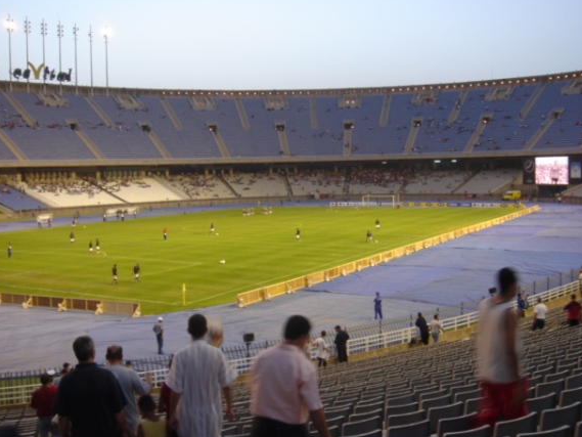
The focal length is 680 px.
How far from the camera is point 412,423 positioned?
7403mm

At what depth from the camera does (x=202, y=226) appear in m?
70.8

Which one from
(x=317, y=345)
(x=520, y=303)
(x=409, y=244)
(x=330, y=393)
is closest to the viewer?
(x=330, y=393)

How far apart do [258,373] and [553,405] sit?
3.65 metres

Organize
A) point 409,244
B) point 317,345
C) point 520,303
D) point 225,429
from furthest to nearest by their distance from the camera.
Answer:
point 409,244 → point 520,303 → point 317,345 → point 225,429

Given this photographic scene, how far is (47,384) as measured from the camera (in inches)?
409

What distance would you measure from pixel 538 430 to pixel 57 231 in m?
66.3

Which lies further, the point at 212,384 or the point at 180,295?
the point at 180,295

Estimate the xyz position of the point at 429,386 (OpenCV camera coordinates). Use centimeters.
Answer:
(224, 272, 1098)

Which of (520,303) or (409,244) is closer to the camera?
(520,303)

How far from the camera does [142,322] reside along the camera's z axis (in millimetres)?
30094

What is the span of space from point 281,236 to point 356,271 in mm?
19270

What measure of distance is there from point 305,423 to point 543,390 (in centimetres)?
390

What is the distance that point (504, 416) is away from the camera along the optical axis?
7056mm

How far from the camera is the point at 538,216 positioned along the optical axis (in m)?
77.0

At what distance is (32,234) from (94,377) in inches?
2496

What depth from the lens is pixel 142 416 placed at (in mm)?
6865

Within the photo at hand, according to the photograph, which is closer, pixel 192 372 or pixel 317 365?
pixel 192 372

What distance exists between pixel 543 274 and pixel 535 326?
2071 centimetres

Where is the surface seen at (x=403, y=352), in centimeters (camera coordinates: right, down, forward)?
(378, 450, 2276)

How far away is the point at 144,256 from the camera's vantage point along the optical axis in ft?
164

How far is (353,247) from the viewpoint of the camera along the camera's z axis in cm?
5322

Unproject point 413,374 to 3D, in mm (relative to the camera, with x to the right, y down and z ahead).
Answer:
(2514, 3185, 13891)
